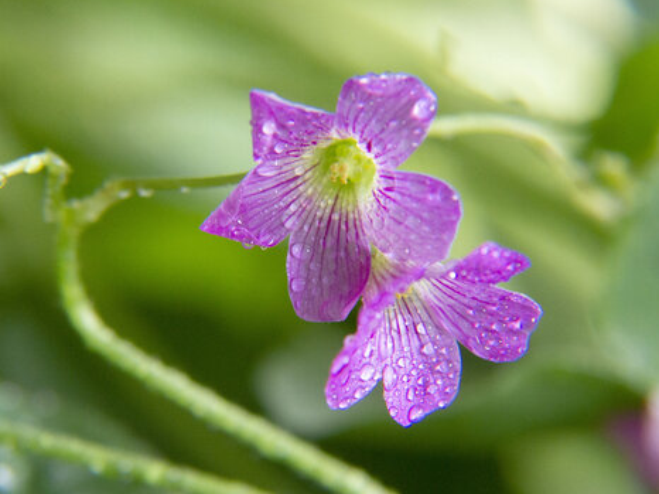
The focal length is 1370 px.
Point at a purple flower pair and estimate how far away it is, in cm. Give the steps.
Position in the image: (375, 244)
Opposite edges: (259, 91), (457, 388)
Apparent size = sqrt((457 - 259)^2 + (388 - 91)^2) = 357 px
Actual size ≈ 2.2 cm
Depth = focal length * actual size / apparent size = 1370 * 2.2 / 357 = 8.4 cm
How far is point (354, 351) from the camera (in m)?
0.081
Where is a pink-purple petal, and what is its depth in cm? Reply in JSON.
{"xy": [327, 259], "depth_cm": 8.3}
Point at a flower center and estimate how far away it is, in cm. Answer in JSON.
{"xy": [347, 166], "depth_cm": 8.7}
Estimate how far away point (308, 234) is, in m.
0.084
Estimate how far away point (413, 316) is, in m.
0.087
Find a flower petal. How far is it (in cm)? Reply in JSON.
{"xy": [416, 363], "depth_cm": 8.5}
